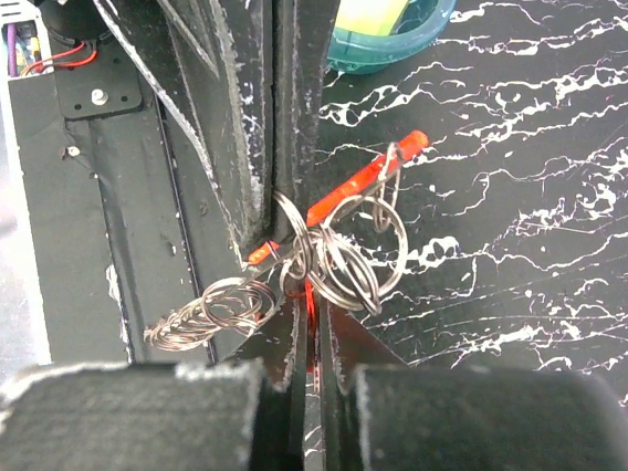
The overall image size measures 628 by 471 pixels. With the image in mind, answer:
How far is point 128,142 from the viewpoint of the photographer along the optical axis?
15.35 inches

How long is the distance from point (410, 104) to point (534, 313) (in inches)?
9.38

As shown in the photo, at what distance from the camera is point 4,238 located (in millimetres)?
359

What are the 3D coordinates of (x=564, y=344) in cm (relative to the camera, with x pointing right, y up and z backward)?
(23.7, -10.3, -40.5)

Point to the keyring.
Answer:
(349, 257)

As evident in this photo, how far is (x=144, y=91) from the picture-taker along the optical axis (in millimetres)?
401

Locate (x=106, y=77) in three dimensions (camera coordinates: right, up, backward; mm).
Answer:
(-189, 144, -393)

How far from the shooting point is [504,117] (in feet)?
1.49

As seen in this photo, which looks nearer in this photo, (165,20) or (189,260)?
(165,20)

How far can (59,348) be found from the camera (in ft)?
1.13

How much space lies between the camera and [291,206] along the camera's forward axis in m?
0.10

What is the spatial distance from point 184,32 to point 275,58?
0.03m

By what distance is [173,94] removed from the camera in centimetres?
10.8

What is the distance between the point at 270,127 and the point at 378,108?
1.215 feet

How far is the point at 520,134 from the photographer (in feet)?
1.48

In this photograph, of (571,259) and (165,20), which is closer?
(165,20)

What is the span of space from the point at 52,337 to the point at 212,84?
0.33 meters

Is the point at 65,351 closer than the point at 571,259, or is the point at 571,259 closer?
the point at 65,351

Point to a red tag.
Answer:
(360, 184)
